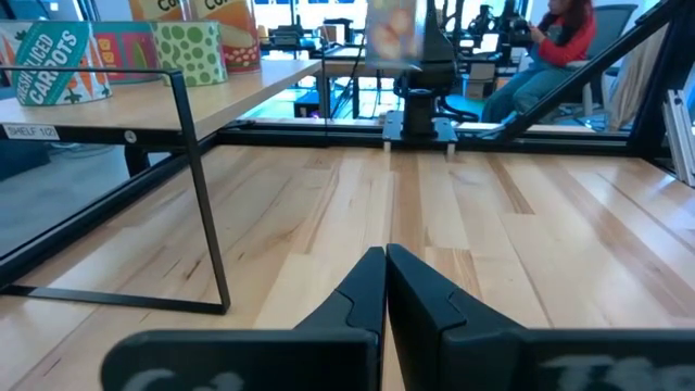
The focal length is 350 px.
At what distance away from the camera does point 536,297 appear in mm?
296

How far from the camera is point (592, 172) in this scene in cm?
53.1

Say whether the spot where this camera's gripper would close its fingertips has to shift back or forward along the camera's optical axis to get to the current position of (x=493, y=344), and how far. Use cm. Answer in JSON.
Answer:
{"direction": "back", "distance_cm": 6.7}

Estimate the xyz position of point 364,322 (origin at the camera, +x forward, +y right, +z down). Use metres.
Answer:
(0.061, 0.002, 0.021)

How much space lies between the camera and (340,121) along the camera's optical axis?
2.300 feet

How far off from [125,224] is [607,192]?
611 millimetres

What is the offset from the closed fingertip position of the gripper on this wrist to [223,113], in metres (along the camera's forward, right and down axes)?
(0.150, -0.104, -0.083)

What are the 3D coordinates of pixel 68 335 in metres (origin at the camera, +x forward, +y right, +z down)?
(0.258, -0.209, 0.101)

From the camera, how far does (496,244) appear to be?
0.363m

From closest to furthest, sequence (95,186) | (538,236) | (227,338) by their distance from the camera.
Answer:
(227,338) < (538,236) < (95,186)

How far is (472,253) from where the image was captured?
351 mm

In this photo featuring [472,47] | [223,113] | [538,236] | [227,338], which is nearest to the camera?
[227,338]

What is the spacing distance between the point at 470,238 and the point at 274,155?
361 millimetres

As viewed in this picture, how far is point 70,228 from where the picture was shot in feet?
1.214

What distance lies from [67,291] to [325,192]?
28.5 cm

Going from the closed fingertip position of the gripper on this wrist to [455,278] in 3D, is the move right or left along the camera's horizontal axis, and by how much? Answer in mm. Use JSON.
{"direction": "right", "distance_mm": 84}

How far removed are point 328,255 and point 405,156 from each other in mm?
295

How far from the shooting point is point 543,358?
3.6cm

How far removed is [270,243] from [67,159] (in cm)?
342.2

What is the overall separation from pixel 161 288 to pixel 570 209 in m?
0.459

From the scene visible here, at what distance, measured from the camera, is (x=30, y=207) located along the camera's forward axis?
2126mm

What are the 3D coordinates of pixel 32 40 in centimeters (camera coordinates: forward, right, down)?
(26.2, -23.9, -11.9)

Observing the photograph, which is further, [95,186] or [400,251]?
[95,186]

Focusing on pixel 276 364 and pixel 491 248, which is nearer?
pixel 276 364

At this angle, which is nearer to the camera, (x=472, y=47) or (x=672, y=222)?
(x=672, y=222)

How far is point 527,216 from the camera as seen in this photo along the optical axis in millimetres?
415

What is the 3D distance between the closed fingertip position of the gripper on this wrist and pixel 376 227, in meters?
0.285
